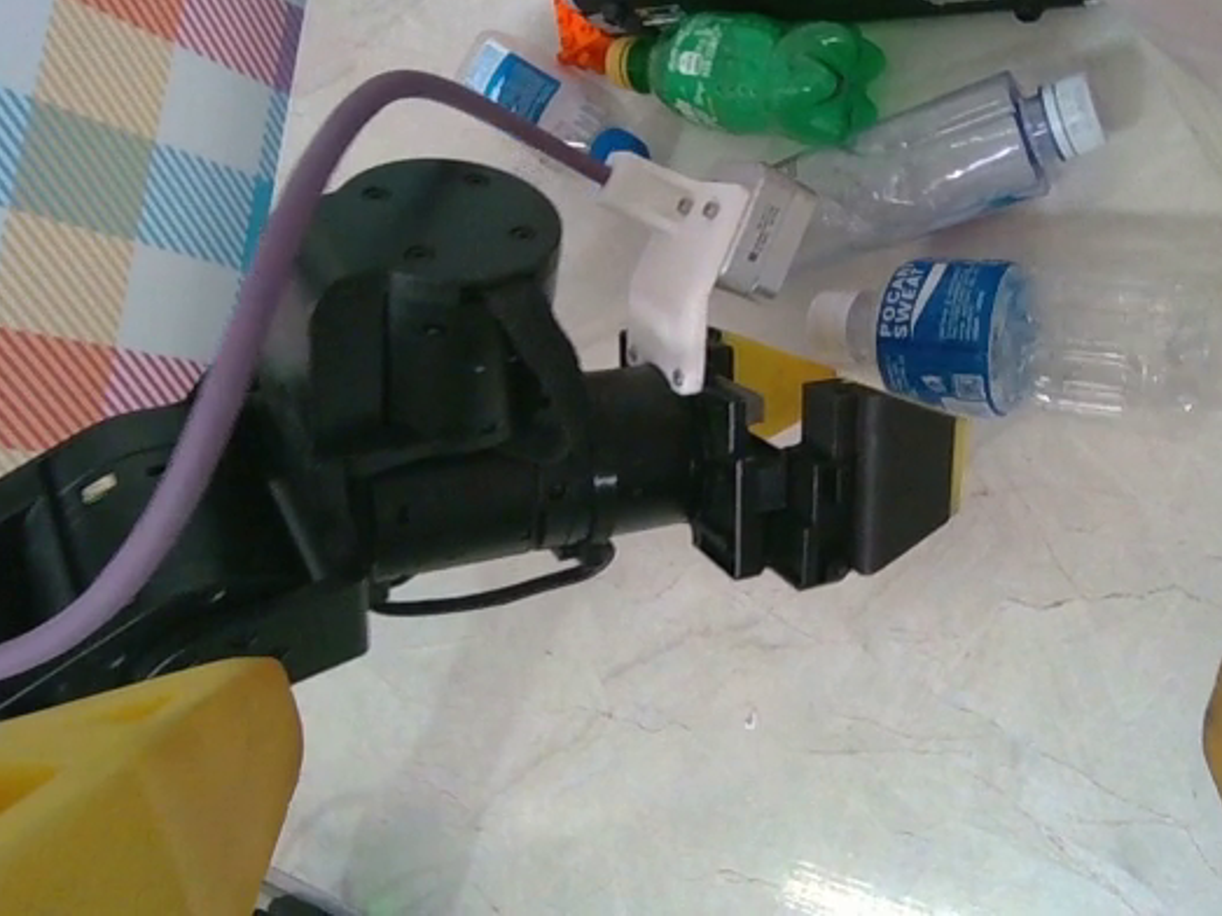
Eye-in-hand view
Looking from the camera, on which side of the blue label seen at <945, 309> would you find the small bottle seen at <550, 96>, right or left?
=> left
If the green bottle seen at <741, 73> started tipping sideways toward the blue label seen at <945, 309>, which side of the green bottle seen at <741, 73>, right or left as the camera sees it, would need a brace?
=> right
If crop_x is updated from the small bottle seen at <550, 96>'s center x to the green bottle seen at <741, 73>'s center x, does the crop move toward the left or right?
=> right
